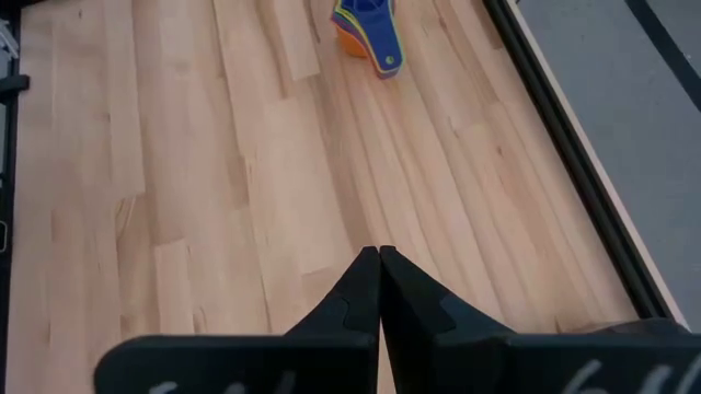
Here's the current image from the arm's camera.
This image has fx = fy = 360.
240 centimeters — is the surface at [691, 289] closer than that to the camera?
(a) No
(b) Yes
b
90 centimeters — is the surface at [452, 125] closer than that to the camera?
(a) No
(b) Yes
b
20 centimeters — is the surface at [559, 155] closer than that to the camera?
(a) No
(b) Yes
a
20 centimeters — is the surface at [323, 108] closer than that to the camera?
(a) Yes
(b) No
b
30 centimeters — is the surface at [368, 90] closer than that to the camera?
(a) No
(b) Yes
a
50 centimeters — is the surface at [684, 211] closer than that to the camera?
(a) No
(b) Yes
a
